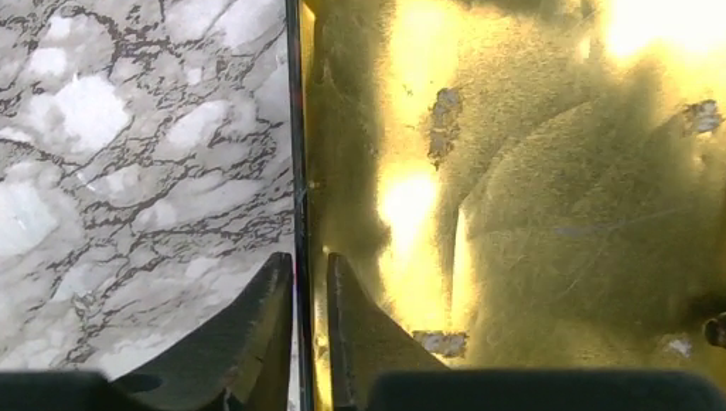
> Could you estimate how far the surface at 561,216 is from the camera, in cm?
About 19.4 cm from the camera.
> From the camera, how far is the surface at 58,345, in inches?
I'd say 7.9 in.
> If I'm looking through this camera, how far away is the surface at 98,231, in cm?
Depth: 19.0 cm.
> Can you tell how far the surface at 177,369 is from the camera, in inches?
Its depth is about 3.1 in.
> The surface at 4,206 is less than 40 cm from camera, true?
Yes.
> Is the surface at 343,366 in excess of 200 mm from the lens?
No.
